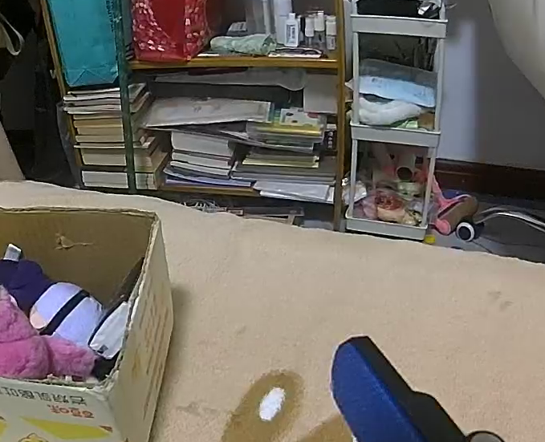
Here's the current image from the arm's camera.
Input: What's farther from the viewpoint: the pink plush located at (7, 340) or the white trolley located at (396, 115)?
Output: white trolley
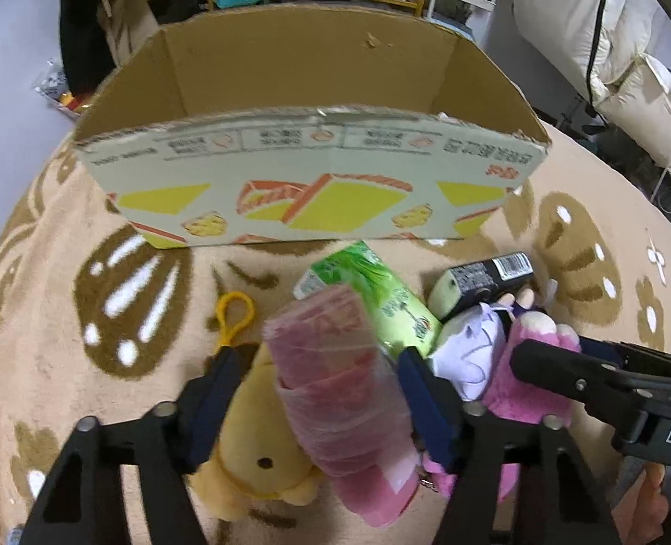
Input: What's farther from the viewpoint: the yellow plush located at (257, 457) or the green drink carton located at (384, 293)?
Output: green drink carton
